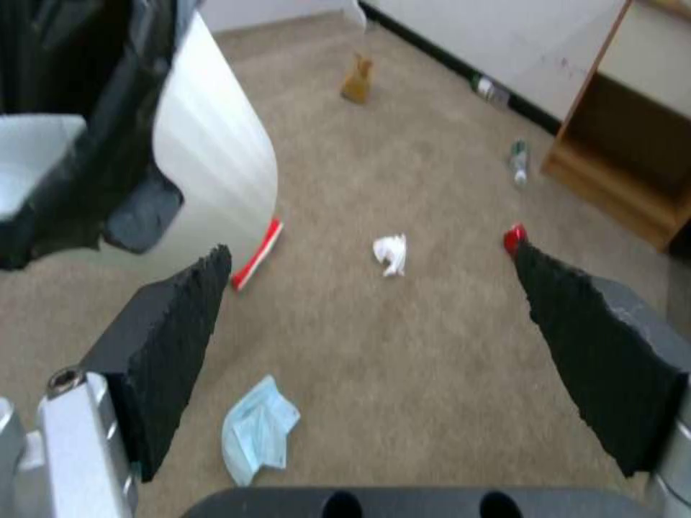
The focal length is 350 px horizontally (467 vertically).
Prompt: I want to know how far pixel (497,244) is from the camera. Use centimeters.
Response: Pixel (497,244) lies at roughly 92.1 centimeters from the camera.

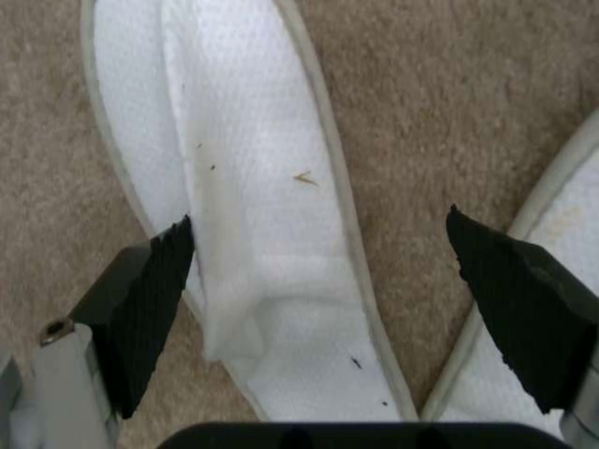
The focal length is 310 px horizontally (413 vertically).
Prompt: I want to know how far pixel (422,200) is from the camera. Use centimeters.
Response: Pixel (422,200) lies at roughly 15.5 centimeters from the camera.

